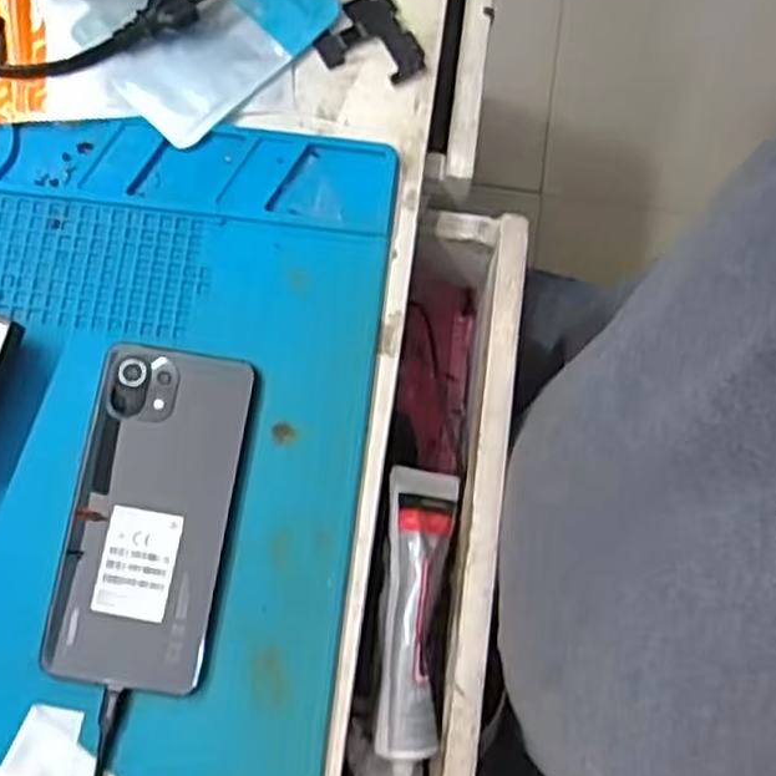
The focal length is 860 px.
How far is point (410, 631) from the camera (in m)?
0.43
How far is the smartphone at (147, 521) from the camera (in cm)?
40.6
